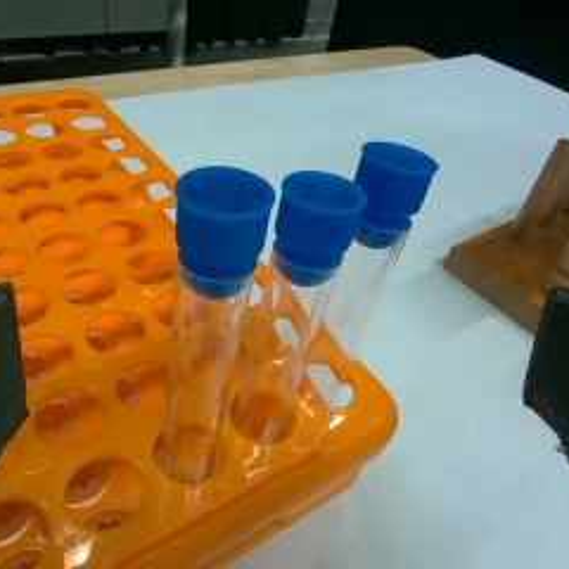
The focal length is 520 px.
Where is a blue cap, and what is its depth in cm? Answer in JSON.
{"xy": [224, 195], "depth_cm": 8.8}
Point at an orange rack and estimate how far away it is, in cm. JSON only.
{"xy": [5, 188], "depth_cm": 20.8}
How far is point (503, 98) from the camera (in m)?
0.509
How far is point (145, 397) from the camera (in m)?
0.144
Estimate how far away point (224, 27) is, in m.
2.335
